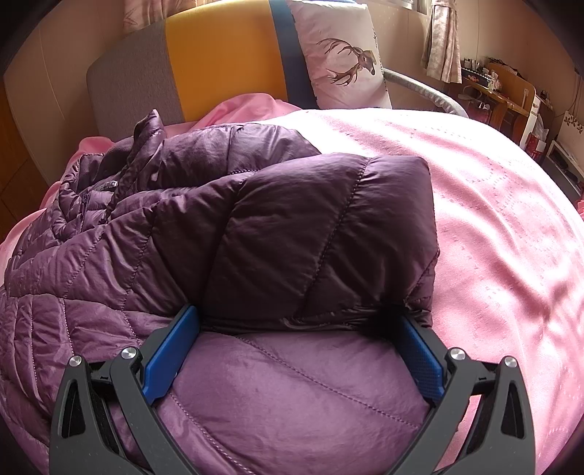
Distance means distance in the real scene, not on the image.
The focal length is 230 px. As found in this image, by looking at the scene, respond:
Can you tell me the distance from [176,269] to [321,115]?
221mm

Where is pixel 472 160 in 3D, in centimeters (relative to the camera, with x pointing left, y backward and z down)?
(-18.8, -16.4, -8.7)

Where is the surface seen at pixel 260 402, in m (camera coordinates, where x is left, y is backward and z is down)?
(0.012, -0.066, 0.057)

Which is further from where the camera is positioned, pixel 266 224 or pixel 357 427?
pixel 266 224

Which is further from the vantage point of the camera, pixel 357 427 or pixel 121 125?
pixel 121 125

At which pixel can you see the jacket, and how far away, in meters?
(254, 225), 0.092 meters

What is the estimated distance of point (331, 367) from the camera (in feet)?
0.267

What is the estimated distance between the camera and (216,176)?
0.131 metres

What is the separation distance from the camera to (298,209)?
90 mm

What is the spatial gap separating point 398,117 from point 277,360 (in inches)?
10.87

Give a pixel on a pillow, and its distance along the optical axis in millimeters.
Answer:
(343, 54), 514 millimeters

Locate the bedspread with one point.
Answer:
(492, 219)

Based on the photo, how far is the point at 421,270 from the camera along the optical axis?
0.276 ft

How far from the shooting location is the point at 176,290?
10.3cm

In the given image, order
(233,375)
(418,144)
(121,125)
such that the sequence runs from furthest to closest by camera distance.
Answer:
(121,125) > (418,144) > (233,375)

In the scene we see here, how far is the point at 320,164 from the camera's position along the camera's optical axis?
96mm

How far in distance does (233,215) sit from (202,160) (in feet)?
0.210

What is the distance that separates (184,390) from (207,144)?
5.70 inches

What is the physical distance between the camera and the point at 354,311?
0.089 metres

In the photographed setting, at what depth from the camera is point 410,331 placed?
8.1 centimetres
